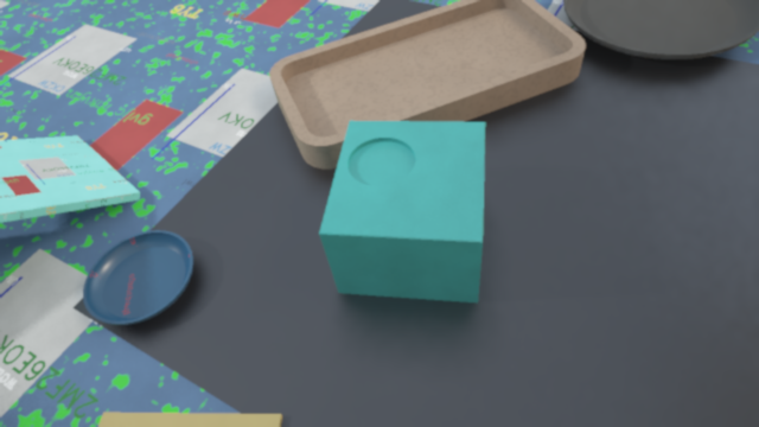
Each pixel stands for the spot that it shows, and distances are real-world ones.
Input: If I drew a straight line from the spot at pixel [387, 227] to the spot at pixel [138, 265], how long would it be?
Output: 7 in.
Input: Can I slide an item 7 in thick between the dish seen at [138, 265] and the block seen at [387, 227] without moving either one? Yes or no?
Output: No.
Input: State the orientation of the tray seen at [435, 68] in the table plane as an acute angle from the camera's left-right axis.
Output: 22°.
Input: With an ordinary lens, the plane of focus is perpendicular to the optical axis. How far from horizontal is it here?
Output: 40°.
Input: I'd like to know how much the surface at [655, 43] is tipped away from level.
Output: 0°.
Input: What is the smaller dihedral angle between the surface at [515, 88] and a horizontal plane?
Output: 90°.
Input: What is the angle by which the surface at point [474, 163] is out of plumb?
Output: 90°.
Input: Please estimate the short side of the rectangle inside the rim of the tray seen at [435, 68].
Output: 4 in.
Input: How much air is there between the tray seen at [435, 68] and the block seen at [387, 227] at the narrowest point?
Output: 1 in.
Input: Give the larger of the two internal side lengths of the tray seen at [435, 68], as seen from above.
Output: 8 in.
